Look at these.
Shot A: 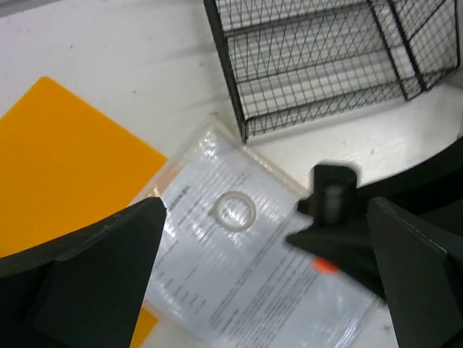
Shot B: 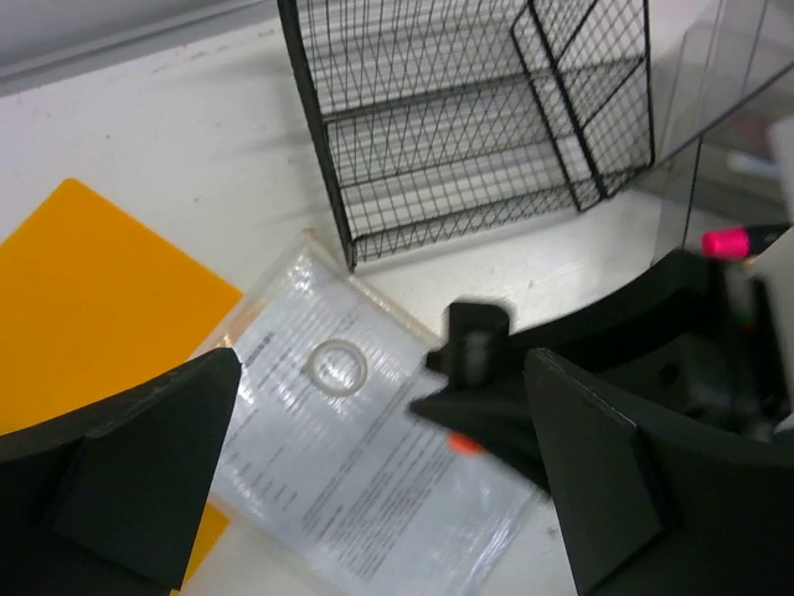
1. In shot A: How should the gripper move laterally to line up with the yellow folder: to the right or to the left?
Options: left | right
left
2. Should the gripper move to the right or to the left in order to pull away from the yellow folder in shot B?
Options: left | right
right
